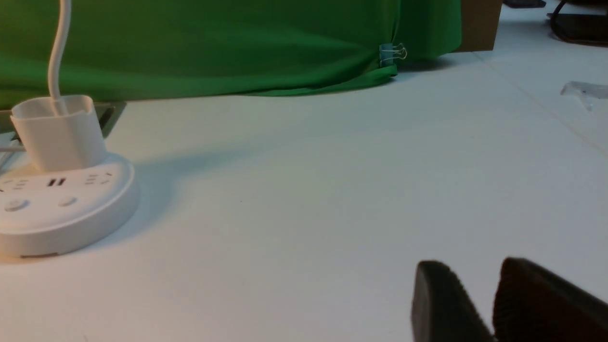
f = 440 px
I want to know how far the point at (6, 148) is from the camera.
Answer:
approximately 20.6 inches
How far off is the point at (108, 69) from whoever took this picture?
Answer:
approximately 26.0 inches
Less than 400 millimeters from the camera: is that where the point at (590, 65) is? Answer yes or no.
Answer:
no
